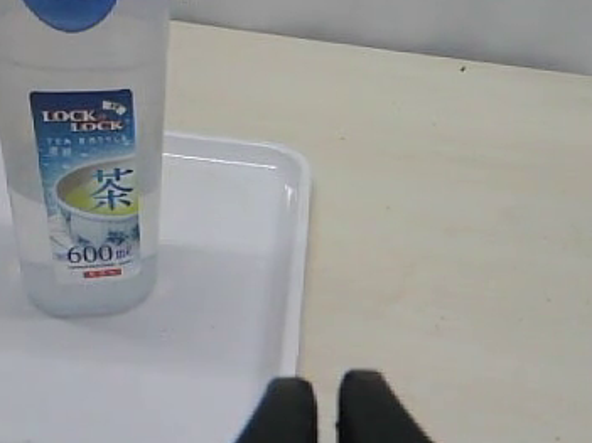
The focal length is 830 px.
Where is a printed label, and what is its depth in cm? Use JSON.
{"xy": [83, 130], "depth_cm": 31.7}
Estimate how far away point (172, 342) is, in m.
0.387
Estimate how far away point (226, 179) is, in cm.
50.7
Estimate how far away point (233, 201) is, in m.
0.490
